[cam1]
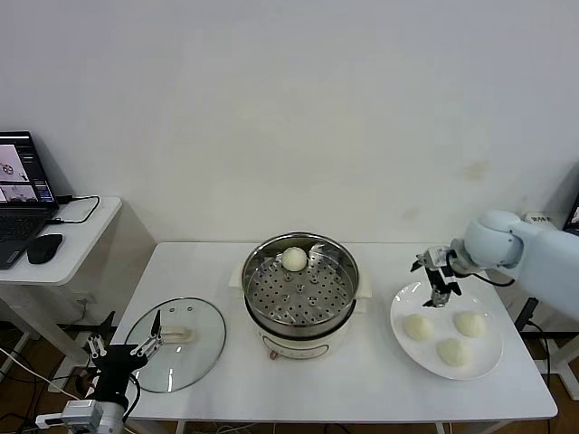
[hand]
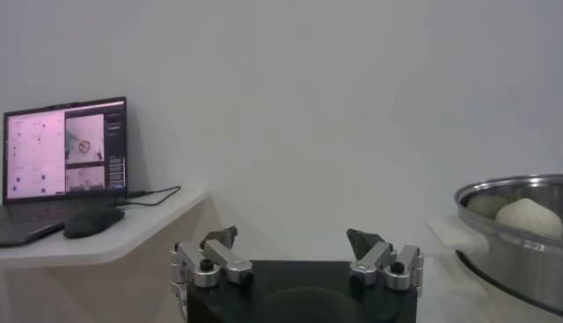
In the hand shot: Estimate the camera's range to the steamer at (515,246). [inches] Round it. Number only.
11
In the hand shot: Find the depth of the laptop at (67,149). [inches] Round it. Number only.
29
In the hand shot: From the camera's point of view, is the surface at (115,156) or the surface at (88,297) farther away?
surface at (88,297)
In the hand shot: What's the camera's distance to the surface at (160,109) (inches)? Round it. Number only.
29
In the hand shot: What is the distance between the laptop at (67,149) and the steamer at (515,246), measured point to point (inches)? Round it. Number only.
36
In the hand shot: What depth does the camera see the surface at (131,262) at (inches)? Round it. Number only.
31
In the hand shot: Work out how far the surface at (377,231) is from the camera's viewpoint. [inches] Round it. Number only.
27
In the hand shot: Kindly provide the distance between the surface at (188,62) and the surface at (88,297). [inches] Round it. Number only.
29
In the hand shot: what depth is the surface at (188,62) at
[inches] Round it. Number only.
28
